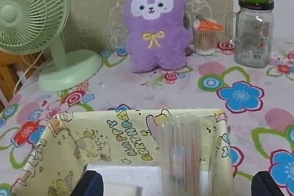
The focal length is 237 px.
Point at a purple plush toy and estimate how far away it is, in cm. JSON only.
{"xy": [155, 30], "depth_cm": 45.2}
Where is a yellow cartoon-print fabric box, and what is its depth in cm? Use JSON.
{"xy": [56, 156], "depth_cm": 24.2}
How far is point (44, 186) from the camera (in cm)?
21.3
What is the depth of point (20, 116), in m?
0.427
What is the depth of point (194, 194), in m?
0.227
